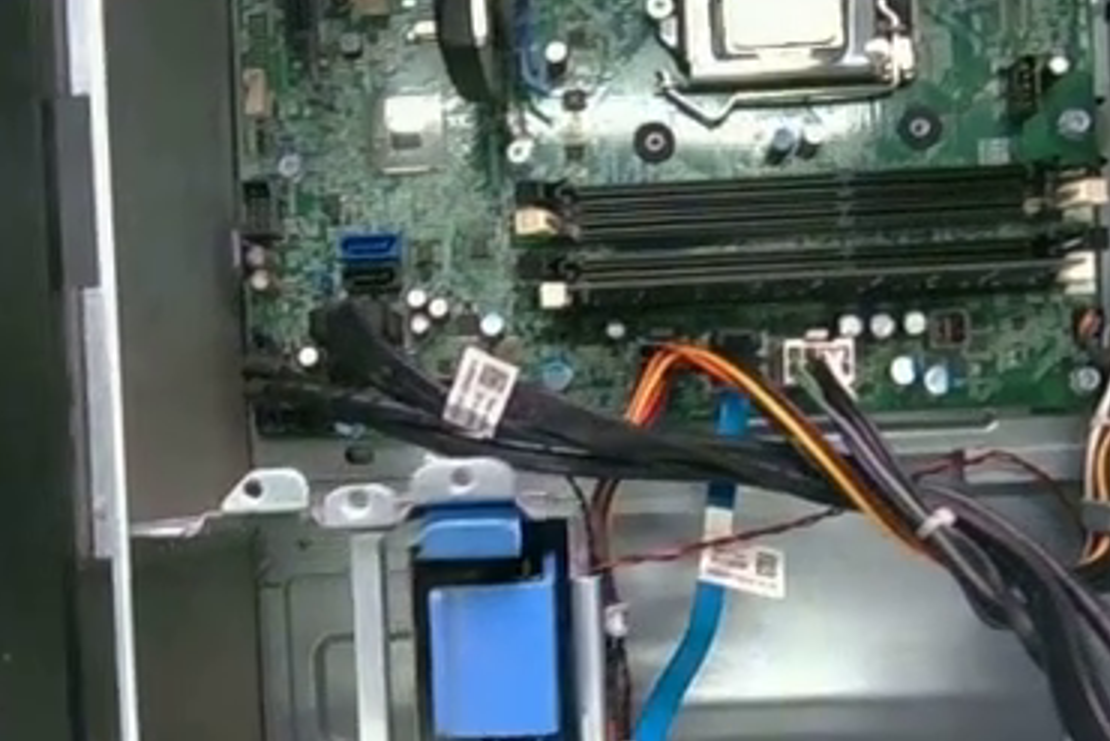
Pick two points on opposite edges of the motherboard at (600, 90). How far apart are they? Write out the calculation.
True size ≈ 24.5 cm
Opposite edges: (241, 90), (1096, 90)
Size in pixels = 1096 - 241 = 855 px
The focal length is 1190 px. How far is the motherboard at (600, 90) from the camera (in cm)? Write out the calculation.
Depth = focal length * true size / size in pixels = 1190 * 24.5 / 855 = 34.1 cm
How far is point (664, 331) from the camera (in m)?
0.324
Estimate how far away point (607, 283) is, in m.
0.325
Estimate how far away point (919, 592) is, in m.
0.359
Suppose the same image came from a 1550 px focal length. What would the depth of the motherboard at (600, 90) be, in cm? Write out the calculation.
Depth = focal length * true size / size in pixels = 1550 * 24.5 / 855 = 44.4 cm
